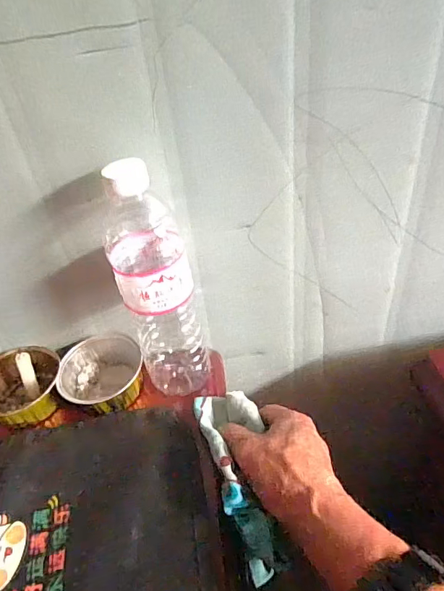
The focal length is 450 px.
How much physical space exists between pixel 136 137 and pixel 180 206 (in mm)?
65

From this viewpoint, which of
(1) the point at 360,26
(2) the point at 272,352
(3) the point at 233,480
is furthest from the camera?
(2) the point at 272,352

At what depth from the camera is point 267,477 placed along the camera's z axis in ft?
1.041

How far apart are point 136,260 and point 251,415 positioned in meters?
0.163

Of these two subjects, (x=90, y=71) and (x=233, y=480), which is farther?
(x=233, y=480)

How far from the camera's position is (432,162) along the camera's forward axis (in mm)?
360

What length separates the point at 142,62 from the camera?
29.6 cm

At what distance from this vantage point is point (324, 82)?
0.314 metres

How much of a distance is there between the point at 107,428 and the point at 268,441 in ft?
0.512

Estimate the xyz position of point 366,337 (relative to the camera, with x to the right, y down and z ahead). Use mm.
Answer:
(157, 45, 493)

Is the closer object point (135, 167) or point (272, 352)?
point (135, 167)

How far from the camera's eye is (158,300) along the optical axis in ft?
1.152

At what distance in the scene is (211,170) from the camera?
0.352 meters

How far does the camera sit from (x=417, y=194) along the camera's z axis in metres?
0.379

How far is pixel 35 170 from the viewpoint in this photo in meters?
0.337

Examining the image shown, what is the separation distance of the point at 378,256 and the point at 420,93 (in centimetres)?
14.5

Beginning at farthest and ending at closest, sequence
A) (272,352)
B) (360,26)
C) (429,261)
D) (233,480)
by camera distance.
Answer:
(272,352)
(429,261)
(233,480)
(360,26)

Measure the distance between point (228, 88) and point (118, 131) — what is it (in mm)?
83

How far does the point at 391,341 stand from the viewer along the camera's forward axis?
0.502 meters

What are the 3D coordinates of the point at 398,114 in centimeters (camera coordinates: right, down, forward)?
(13.0, -13.3, 33.3)

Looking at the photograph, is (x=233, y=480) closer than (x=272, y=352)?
Yes

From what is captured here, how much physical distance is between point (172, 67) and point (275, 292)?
222 millimetres

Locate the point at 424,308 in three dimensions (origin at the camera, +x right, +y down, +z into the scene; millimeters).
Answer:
(210, 14, 470)
